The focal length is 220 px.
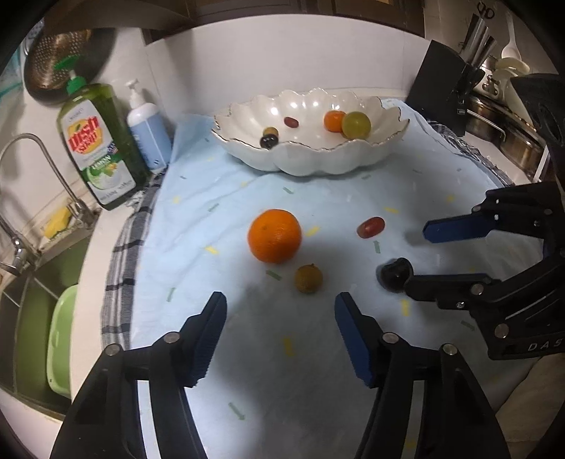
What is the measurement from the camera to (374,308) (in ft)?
0.49

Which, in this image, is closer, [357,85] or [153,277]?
[153,277]

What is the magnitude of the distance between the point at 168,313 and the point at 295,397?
0.402 feet

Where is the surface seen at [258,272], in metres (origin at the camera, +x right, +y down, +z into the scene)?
(-0.018, 0.027, 0.183)

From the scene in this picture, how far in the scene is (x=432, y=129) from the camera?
13.55 inches

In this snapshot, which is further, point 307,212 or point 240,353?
point 307,212

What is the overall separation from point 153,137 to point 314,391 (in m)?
0.39

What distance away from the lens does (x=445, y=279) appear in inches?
3.50

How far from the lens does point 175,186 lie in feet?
0.95

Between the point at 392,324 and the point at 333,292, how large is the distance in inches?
2.14

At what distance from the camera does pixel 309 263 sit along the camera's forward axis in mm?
184

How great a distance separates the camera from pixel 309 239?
200mm

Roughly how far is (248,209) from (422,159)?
0.28 meters

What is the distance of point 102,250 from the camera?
0.23 meters

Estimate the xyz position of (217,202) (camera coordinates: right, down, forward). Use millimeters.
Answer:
(-73, -44, 246)

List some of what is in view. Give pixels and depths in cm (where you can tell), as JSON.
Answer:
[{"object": "white pump bottle", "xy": [146, 130], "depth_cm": 27.1}, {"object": "small brown fruit", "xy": [308, 279], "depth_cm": 15.8}, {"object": "green dish soap bottle", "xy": [95, 141]}, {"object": "black knife block", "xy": [445, 88]}, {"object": "white scalloped bowl", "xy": [317, 159], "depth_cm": 20.3}, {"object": "dark cherry", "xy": [395, 275], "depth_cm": 14.4}]

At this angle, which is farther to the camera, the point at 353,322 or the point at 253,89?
the point at 253,89

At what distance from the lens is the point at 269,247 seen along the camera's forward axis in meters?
0.17
